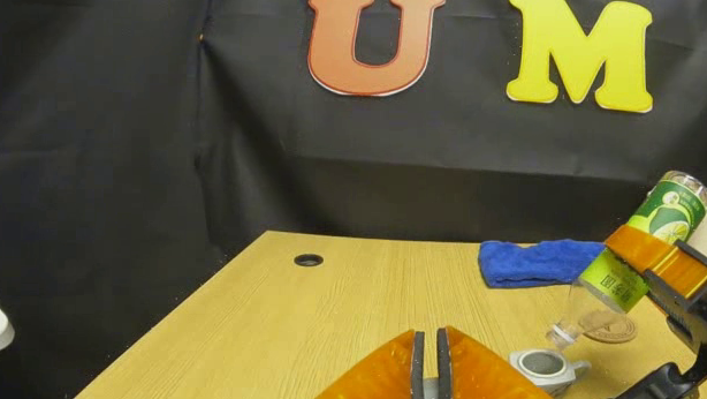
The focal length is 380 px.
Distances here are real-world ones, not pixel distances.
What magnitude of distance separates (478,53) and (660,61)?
0.442 m

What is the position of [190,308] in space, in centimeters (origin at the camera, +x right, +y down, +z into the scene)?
(-23.4, 17.0, 46.1)

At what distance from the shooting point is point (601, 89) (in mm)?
620

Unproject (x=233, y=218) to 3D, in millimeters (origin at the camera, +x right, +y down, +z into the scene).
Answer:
(-300, 54, 880)

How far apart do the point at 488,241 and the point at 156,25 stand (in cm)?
90.4

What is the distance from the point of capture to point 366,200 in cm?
79.5

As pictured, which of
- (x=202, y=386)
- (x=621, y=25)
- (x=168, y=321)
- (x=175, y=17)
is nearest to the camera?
(x=202, y=386)

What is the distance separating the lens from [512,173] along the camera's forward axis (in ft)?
2.298

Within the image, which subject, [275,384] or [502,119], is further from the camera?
[502,119]

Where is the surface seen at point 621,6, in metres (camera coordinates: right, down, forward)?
(0.589, -0.511, 0.565)

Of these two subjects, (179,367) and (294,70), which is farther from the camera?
(294,70)

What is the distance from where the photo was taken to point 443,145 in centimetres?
73.0

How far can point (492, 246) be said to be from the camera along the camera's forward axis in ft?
2.190

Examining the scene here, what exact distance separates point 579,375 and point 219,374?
389 mm

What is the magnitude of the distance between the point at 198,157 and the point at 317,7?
1.601ft

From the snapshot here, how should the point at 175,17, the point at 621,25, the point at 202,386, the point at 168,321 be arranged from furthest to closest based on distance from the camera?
the point at 175,17 → the point at 621,25 → the point at 168,321 → the point at 202,386

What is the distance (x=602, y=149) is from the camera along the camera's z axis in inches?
25.21

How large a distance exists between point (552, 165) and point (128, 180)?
889mm

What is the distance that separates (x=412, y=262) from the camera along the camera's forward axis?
67.4cm

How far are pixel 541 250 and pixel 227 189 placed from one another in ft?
2.364

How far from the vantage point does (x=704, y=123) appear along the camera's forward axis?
54.1 centimetres

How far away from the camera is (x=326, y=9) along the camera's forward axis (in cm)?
76.2

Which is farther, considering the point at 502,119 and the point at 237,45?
the point at 237,45
